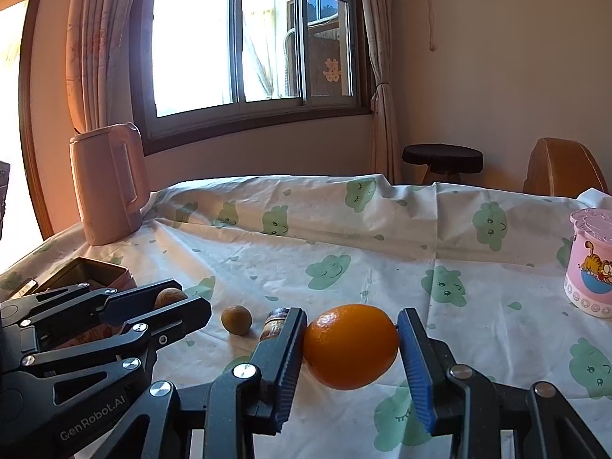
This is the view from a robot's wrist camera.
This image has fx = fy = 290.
<question>Before I do anything, I need to know how wide the orange is.</question>
<answer>roughly 37 mm</answer>
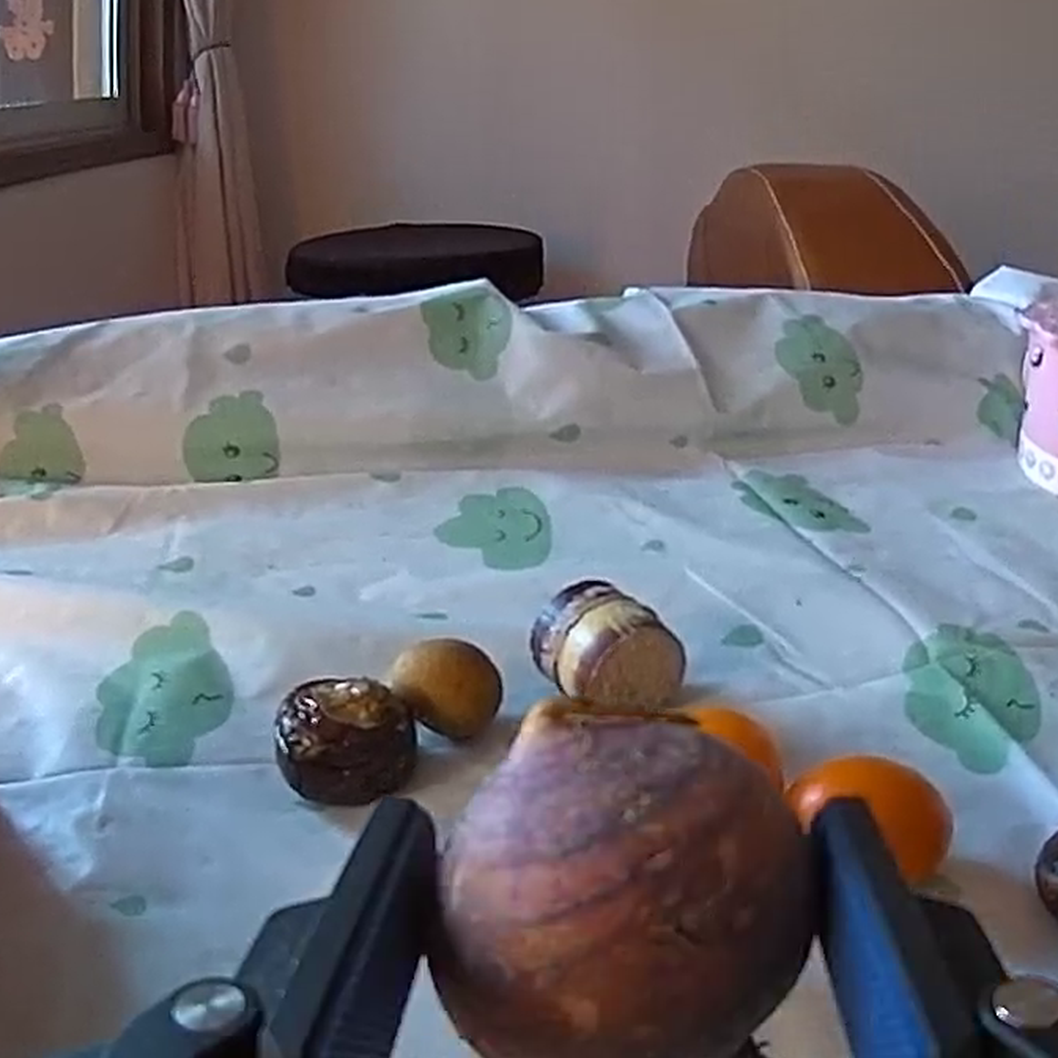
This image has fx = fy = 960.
<question>Before I do anything, I need to know how wide the small tan fruit is.</question>
<answer>roughly 29 mm</answer>
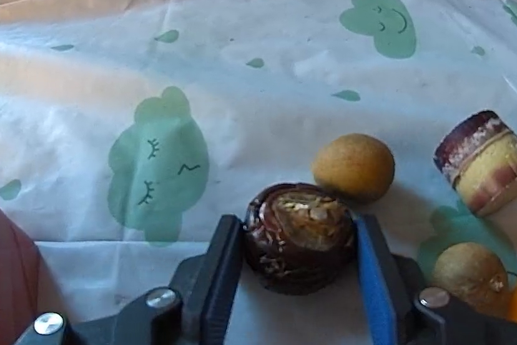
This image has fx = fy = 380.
<question>Before I do anything, I need to know how wide the dark brown round fruit is.</question>
<answer>roughly 33 mm</answer>
